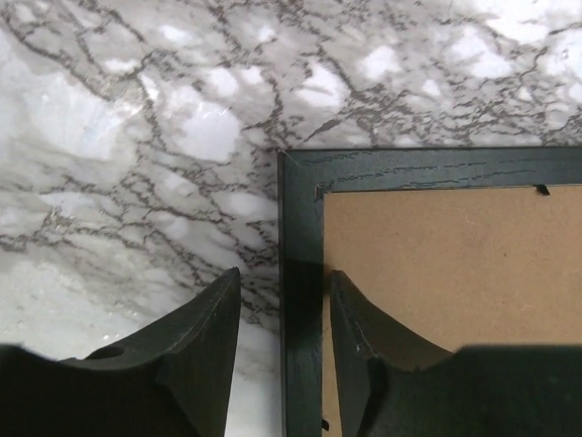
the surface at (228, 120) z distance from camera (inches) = 5.7
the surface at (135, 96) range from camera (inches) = 5.5
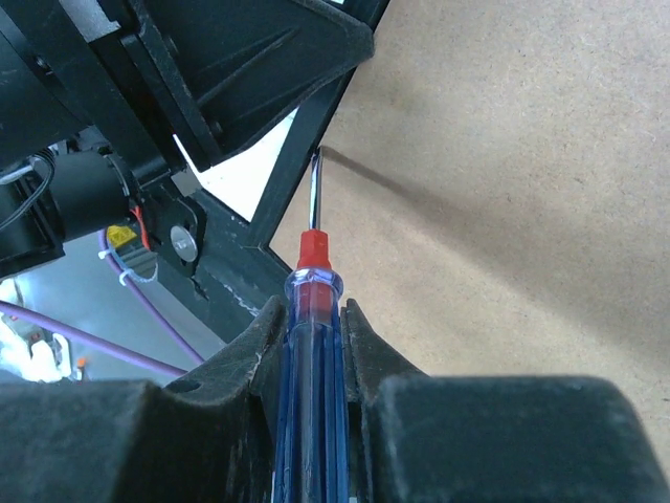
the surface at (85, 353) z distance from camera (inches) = 24.2
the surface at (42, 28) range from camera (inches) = 3.6
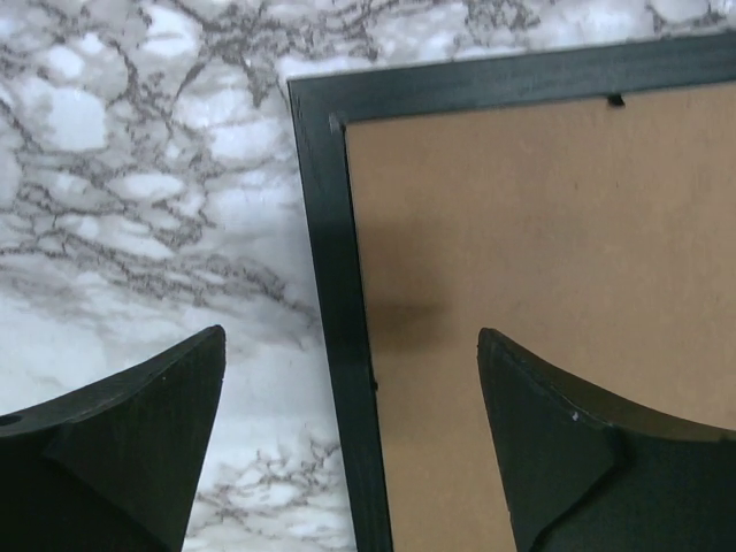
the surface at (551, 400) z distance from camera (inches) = 3.5
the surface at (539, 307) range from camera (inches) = 6.8
